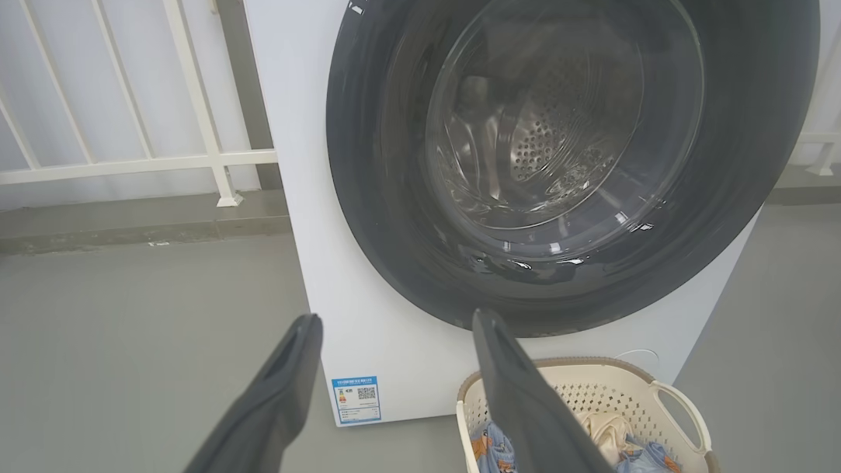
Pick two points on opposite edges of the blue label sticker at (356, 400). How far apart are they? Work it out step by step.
True span ≈ 6.0 cm
Opposite edges: (336, 402), (378, 398)
Span in the image = √((378 − 336)² + (402 − 398)²) = 42 px
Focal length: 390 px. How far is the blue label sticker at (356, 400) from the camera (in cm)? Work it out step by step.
Depth = focal length × true span ÷ span in the image = 390 × 6.0 ÷ 42 = 55.7 cm
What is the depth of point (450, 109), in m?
0.388
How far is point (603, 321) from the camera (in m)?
0.472
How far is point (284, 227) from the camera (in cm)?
106.7
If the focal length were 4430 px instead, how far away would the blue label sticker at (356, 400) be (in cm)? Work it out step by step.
Depth = focal length × true span ÷ span in the image = 4430 × 6.0 ÷ 42 = 632.9 cm
